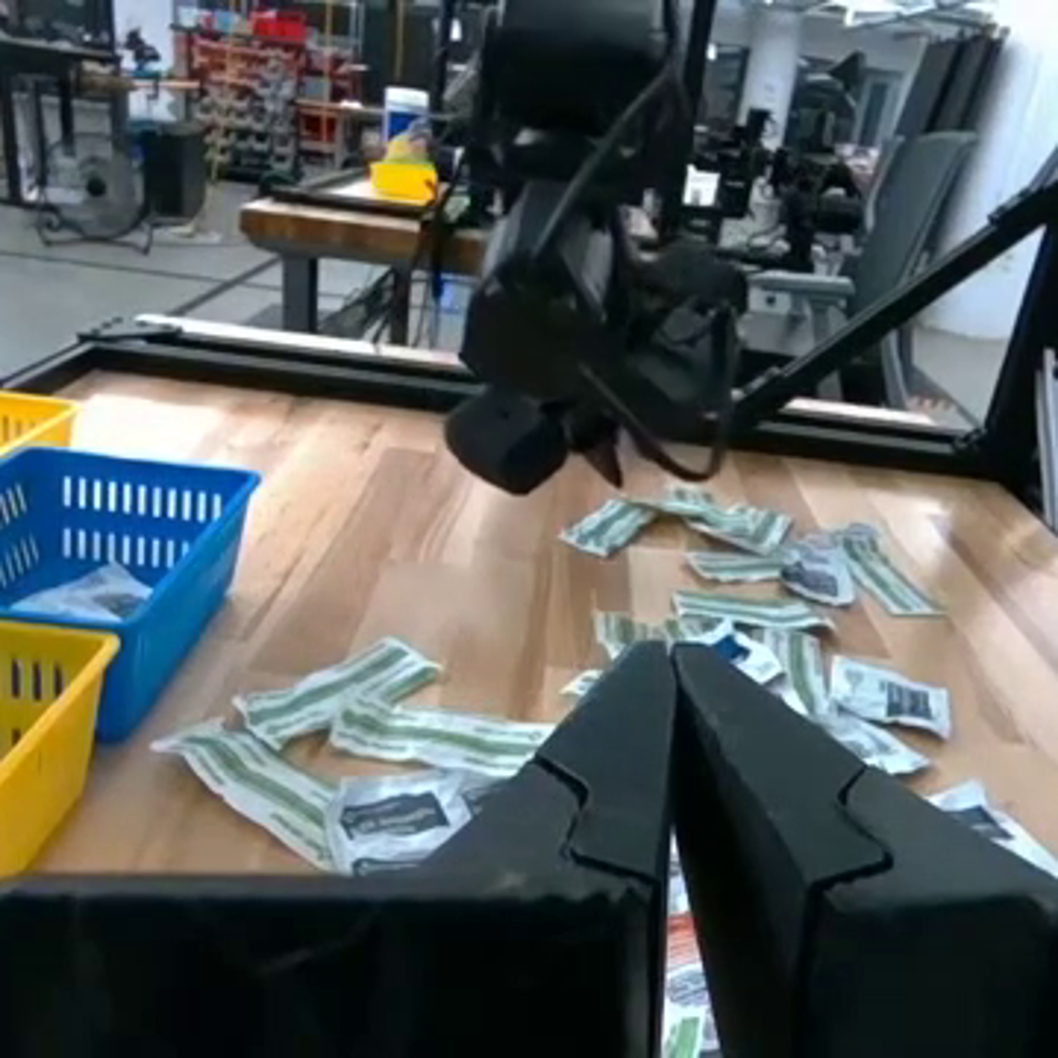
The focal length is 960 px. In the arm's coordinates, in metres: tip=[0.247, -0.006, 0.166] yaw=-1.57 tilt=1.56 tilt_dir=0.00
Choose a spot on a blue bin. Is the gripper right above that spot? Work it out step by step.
Blue bin: at (63, 512)
Going straight down, the gripper lands: below the image
Gap right in the image: about -0.245 m
Gap up in the image: about 0.329 m
Image right, in the arm's axes = (cos(yaw), sin(yaw)) = (cos(-1.57), sin(-1.57)) = (0.001, -1.000)
Image up, in the arm's axes = (-sin(yaw), cos(yaw)) = (1.000, 0.001)
Move = gap right * image right + gap up * image up = -0.245 * (0.001, -1.000) + 0.329 * (1.000, 0.001) = (0.329, 0.245) m
Target = tip + move = (0.247, -0.006) + (0.329, 0.245) = (0.576, 0.239) m
Distance to move = sqrt(0.329^2 + 0.245^2) = 0.410 m
Lined up (within 0.02 m)? 0.410 >= 0.02, so no
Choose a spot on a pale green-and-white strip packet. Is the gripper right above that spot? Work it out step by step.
Pale green-and-white strip packet: at (389, 671)
Going straight down, the gripper lands: below the image
Gap right in the image: about -0.076 m
Gap up in the image: about 0.273 m
Image right, in the arm's axes = (cos(yaw), sin(yaw)) = (cos(-1.57), sin(-1.57)) = (0.001, -1.000)
Image up, in the arm's axes = (-sin(yaw), cos(yaw)) = (1.000, 0.001)
Move = gap right * image right + gap up * image up = -0.076 * (0.001, -1.000) + 0.273 * (1.000, 0.001) = (0.273, 0.076) m
Target = tip + move = (0.247, -0.006) + (0.273, 0.076) = (0.520, 0.070) m
Distance to move = sqrt(0.273^2 + 0.076^2) = 0.283 m
Lined up (within 0.02 m)? 0.283 >= 0.02, so no
